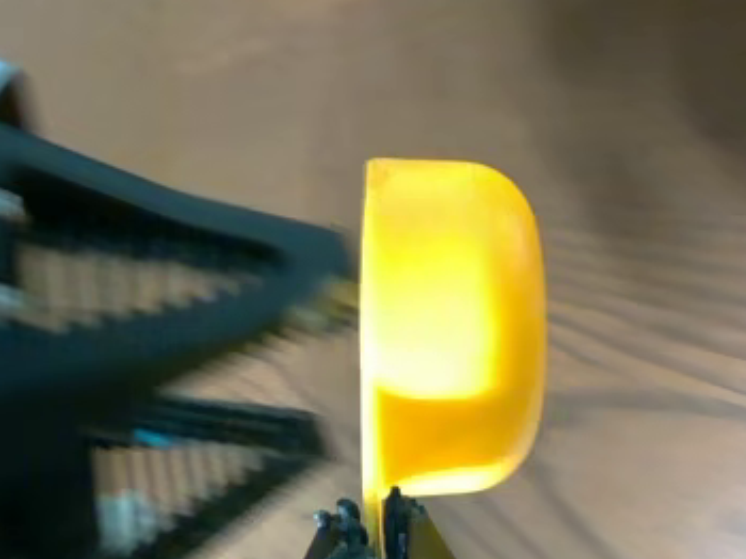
The distance from the camera to the yellow scoop at x=452, y=265 is 10.4 cm.
A ruler laid along the yellow scoop at x=452, y=265 would read about 5.2 cm.
